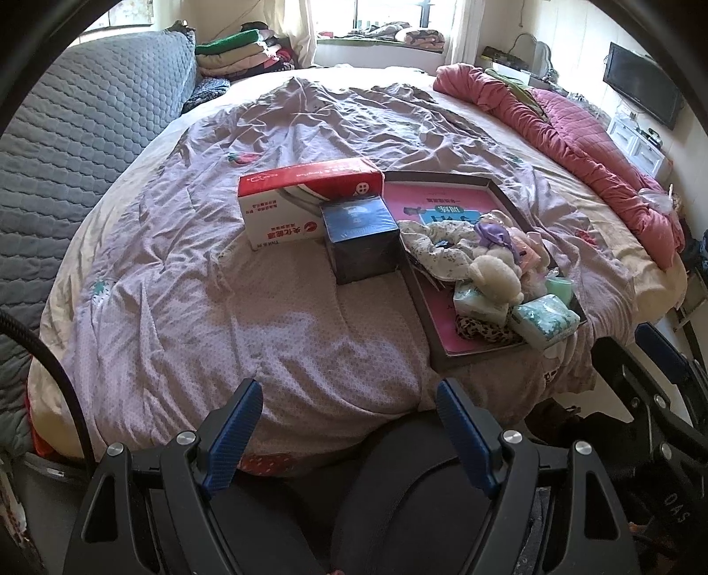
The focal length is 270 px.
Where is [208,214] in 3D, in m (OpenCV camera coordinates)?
(-0.224, -0.149, 0.366)

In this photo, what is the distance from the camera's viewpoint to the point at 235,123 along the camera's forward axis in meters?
0.549

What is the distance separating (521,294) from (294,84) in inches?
32.32

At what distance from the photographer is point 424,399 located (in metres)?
0.242

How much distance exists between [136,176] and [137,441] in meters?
0.648

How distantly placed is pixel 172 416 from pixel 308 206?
0.275 m

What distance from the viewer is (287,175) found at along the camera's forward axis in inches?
11.72

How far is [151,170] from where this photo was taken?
0.477m

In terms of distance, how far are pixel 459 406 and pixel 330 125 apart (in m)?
0.676

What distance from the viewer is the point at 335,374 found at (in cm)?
24.4

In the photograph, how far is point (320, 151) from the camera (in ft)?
1.588

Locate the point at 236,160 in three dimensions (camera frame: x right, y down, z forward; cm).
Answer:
(-23.8, -30.9, 46.8)

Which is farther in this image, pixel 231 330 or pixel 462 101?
pixel 462 101

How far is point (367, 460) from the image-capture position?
219 mm

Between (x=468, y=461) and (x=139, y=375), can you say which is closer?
(x=468, y=461)

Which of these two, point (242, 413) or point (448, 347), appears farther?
point (448, 347)

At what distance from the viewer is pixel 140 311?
0.266 m
